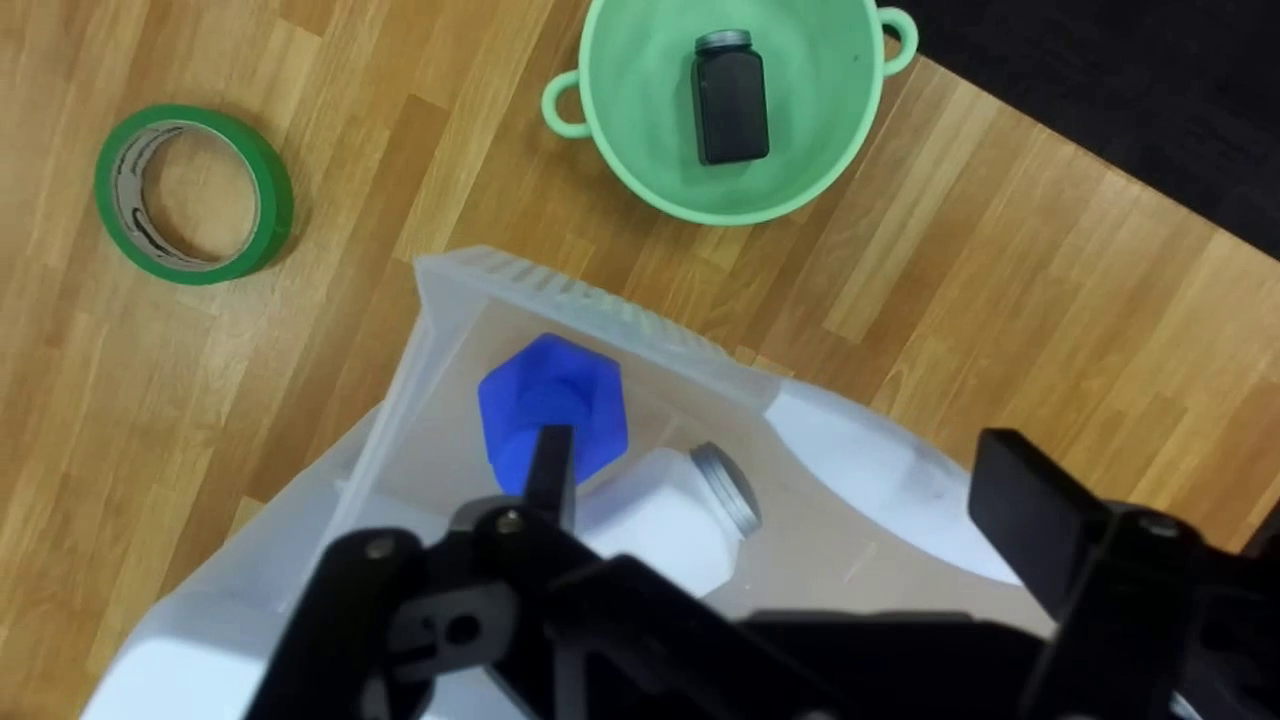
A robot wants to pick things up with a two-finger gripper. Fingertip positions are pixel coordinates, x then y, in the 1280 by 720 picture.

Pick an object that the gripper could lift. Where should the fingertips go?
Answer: [[186, 87], [196, 150]]

